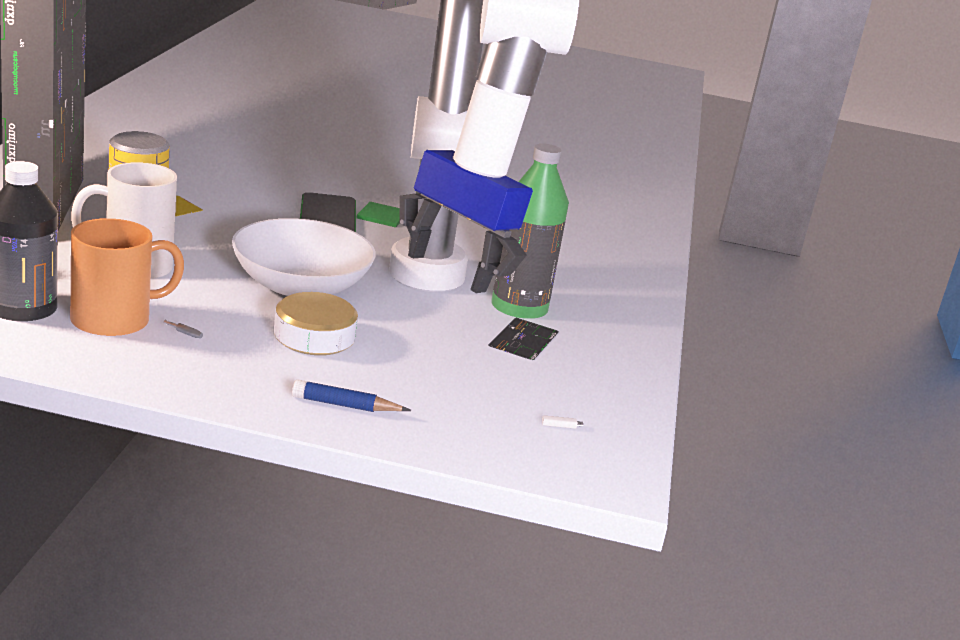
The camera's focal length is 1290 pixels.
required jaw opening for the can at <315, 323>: 0.08 metres
